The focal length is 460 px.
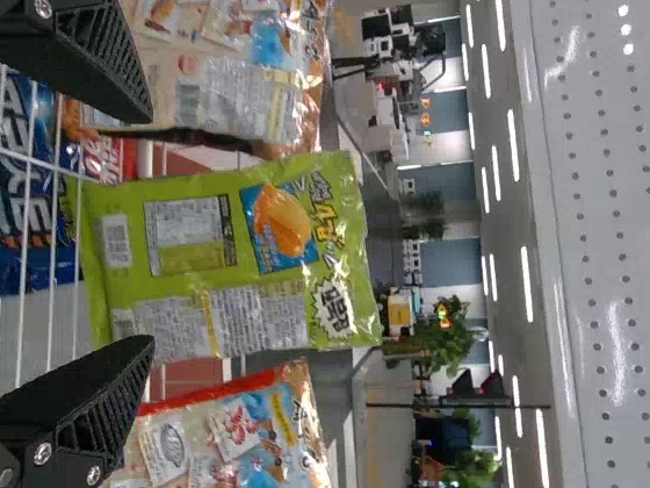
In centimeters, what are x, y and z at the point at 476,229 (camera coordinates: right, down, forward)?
(251.3, -24.6, 755.6)

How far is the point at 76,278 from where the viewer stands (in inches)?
15.93

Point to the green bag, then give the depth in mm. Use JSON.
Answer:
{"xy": [228, 256], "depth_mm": 353}

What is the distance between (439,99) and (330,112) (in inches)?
113.34

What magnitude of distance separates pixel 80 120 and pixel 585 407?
42.4 centimetres

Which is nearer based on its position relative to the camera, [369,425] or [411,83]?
[369,425]

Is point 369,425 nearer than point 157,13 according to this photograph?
No

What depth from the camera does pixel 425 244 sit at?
7.763m

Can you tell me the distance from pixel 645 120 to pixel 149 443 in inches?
17.01

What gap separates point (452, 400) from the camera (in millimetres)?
5388

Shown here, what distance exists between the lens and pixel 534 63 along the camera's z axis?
35.9 cm

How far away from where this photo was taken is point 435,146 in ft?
24.801

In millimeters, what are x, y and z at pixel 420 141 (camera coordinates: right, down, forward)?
(1609, -1736, 7617)

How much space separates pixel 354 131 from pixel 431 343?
3.408 meters

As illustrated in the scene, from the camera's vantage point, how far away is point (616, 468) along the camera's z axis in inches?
12.59

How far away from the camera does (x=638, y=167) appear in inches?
13.18

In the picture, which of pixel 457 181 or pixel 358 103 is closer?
pixel 358 103

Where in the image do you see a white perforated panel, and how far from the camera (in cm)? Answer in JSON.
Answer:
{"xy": [616, 184], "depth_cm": 33.7}

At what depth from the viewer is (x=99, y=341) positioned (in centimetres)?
37.0
